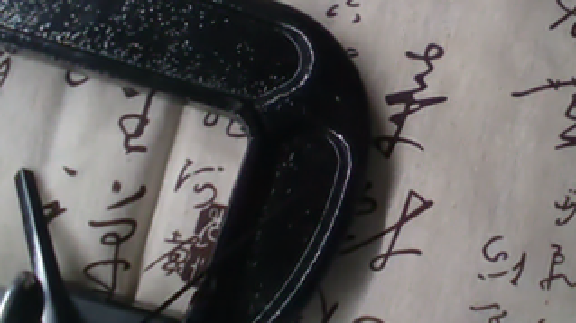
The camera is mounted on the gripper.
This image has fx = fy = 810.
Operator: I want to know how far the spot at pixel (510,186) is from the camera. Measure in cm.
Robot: 28.1 cm
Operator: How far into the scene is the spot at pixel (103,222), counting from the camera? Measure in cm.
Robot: 29.7 cm
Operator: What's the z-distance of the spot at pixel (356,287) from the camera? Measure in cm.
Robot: 28.6 cm
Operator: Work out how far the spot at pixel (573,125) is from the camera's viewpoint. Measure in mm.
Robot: 281 mm
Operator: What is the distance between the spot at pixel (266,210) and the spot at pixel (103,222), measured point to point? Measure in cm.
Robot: 6.0 cm
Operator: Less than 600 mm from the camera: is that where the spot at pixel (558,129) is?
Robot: yes
